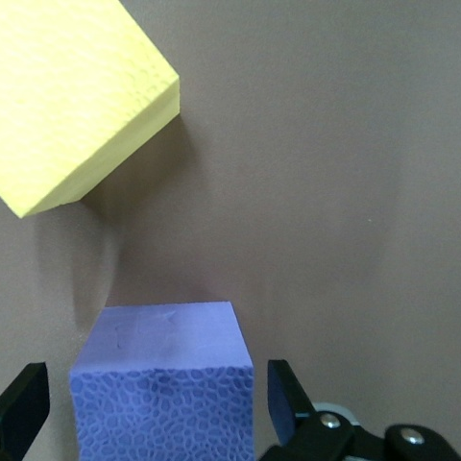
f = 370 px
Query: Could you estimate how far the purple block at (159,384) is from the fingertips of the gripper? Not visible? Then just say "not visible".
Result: Approximately 49 millimeters
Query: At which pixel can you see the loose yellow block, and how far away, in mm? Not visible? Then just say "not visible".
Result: (37,95), 100 millimeters
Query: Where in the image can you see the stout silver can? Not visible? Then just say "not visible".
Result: not visible
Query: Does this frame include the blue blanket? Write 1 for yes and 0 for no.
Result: 0
